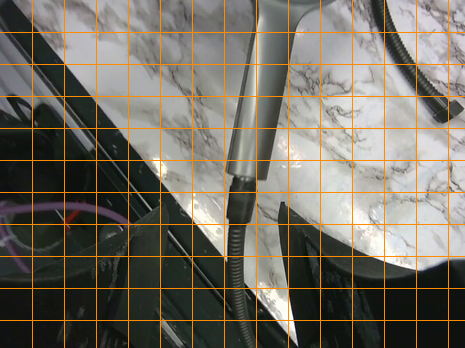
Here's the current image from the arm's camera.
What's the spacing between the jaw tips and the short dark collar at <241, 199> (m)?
0.058 m
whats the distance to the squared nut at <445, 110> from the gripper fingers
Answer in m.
0.262 m
